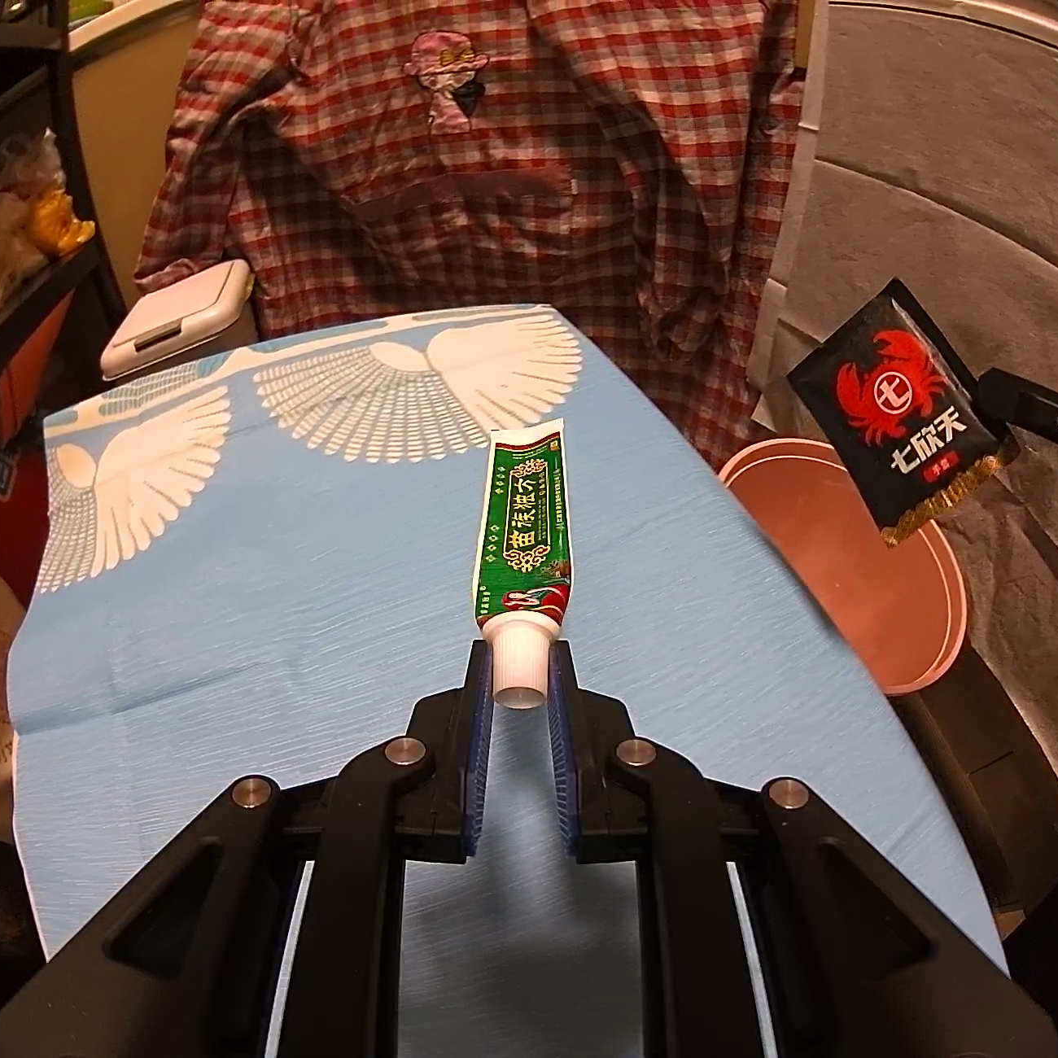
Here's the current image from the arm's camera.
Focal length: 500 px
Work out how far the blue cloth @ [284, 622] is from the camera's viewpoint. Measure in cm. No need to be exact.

approximately 23 cm

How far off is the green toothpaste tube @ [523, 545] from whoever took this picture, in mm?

approximately 135 mm

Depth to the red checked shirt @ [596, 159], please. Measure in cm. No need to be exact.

approximately 46 cm

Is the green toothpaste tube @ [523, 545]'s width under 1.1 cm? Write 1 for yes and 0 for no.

0

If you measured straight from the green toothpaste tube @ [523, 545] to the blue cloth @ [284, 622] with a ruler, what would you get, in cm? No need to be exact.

approximately 16 cm

